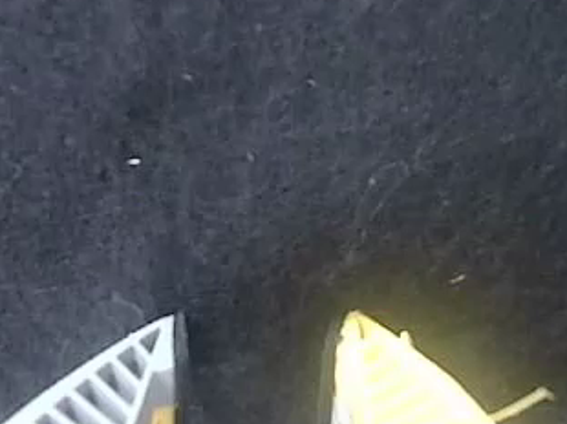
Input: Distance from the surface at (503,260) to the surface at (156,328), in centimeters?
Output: 4.7
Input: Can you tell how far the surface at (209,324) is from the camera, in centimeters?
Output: 11.4
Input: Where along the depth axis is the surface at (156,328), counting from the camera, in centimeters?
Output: 10.9
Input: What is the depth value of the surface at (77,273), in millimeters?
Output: 111
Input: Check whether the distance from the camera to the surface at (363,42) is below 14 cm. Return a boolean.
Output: true
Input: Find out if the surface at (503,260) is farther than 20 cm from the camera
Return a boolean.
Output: false
